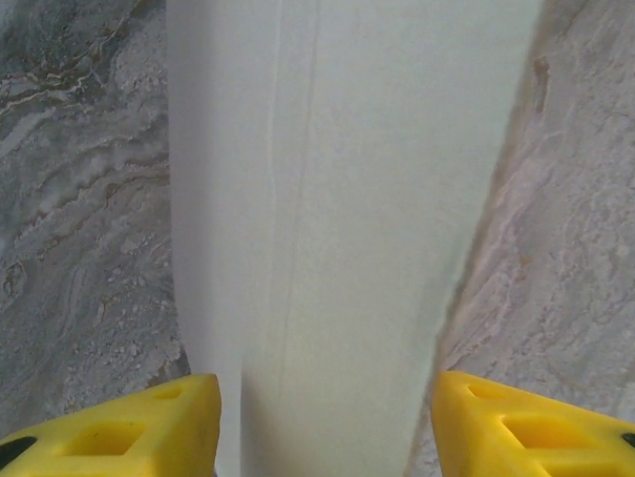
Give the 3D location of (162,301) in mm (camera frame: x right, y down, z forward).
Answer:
(-85, 34, 224)

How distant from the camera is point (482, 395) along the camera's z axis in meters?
0.077

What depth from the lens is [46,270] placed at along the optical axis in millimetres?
244

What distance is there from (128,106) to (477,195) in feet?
0.633

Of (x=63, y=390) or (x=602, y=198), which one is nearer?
(x=602, y=198)

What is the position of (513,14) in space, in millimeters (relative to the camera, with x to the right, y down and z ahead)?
(88, -100, 183)

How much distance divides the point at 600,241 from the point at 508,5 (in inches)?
4.39

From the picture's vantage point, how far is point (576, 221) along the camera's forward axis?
0.175 metres

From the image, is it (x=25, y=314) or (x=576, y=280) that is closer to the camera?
(x=576, y=280)

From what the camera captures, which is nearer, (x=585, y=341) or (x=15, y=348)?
(x=585, y=341)

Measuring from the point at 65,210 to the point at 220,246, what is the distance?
0.341 ft

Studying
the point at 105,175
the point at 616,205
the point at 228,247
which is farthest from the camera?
the point at 105,175

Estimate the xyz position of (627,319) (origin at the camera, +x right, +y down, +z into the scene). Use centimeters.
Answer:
(12.9, 3.4, 17.0)

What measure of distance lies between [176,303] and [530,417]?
0.189m

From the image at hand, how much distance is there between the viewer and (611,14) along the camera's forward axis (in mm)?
174

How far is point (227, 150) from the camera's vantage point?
21.6cm

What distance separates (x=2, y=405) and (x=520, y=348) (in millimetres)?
296

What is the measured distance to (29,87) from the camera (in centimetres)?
25.0

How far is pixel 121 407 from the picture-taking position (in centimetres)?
7.4

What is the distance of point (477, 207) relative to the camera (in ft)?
0.610

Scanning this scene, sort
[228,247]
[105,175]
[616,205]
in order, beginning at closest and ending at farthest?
[616,205] → [228,247] → [105,175]

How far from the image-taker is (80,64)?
0.241 metres

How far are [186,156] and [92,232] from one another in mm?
73
